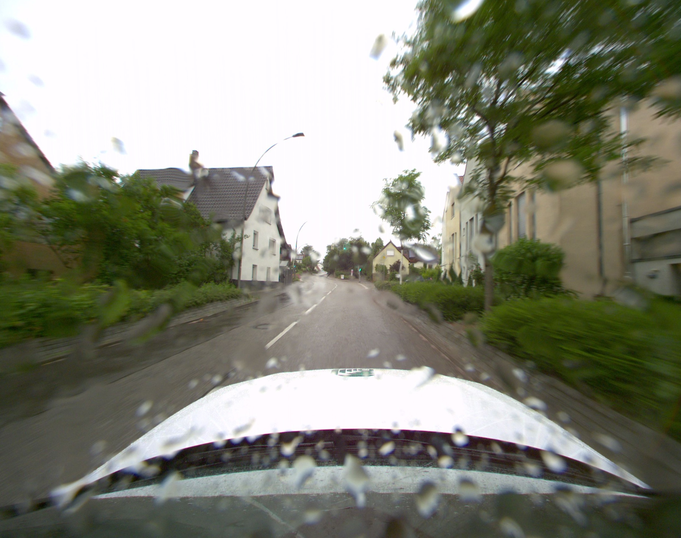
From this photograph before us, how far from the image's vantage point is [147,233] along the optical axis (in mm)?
11571

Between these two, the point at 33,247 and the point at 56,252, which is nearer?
the point at 56,252

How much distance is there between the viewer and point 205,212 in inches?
697

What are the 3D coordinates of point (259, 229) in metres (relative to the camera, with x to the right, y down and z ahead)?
(-5.81, -2.81, 19.09)

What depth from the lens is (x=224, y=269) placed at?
15.4m

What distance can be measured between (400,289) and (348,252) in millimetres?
55487

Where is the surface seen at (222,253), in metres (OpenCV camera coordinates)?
(-6.79, -0.88, 15.40)

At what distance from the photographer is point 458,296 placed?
6.47 metres

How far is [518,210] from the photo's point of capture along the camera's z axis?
40.6ft

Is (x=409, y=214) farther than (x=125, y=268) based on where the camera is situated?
Yes

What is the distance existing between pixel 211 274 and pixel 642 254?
18531 mm

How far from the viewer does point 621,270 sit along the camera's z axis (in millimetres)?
8607

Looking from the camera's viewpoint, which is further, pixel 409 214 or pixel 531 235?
pixel 409 214

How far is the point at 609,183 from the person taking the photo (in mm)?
8830

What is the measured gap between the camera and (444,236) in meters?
29.0

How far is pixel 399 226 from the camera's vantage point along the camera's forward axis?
594 inches

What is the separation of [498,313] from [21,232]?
14530 millimetres

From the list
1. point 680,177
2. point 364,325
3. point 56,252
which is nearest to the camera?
point 364,325

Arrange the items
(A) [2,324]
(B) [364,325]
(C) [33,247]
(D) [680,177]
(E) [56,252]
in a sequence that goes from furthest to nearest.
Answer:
(C) [33,247]
(E) [56,252]
(D) [680,177]
(B) [364,325]
(A) [2,324]

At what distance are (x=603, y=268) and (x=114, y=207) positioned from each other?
1736cm

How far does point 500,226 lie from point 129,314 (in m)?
16.2

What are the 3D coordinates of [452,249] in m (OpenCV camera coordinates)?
(10.02, -1.66, 23.08)

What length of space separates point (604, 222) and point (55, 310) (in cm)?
1521
